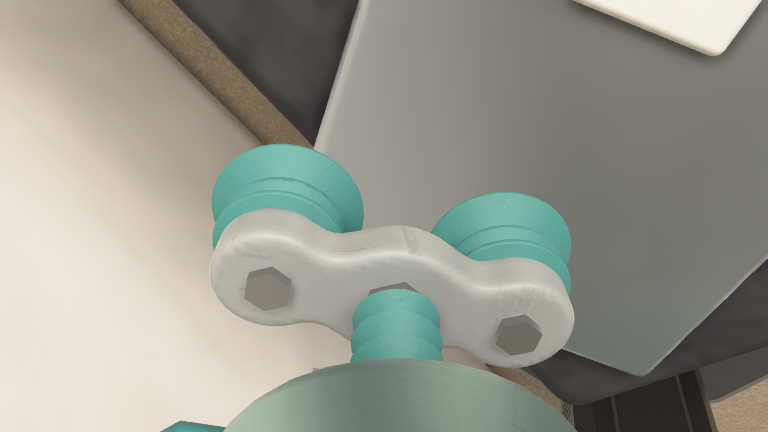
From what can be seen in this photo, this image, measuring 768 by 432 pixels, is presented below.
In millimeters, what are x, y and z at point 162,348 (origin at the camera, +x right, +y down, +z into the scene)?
(-318, 190, 862)

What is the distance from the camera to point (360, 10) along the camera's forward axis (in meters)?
0.288

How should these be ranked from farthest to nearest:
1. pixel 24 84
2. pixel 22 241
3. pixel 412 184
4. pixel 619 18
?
pixel 24 84 → pixel 22 241 → pixel 412 184 → pixel 619 18

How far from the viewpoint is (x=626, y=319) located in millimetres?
373

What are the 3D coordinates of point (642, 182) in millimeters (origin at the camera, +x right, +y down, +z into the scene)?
(136, -18, 315)

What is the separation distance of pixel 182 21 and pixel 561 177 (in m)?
0.996

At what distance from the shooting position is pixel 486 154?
1.052ft

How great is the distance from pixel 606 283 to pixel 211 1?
0.900 ft

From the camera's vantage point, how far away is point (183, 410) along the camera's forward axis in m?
0.842

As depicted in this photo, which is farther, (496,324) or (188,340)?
(188,340)

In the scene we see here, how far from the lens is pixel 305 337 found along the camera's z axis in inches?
43.10

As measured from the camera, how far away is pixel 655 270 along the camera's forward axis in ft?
1.139

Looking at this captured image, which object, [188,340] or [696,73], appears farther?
[188,340]

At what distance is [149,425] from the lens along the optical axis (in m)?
0.795

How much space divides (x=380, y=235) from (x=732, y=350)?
379 millimetres

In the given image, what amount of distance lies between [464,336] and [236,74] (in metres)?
1.140

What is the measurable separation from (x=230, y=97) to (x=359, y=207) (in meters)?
1.145

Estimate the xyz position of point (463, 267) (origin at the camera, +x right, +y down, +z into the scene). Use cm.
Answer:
(1.5, 1.0, 11.2)

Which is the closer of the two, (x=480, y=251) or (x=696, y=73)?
(x=480, y=251)

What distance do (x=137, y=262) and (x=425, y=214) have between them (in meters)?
0.675

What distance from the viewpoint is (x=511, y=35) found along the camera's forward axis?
11.04 inches

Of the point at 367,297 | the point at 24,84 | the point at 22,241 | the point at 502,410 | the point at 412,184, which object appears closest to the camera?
the point at 502,410

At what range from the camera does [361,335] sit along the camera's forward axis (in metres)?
0.102
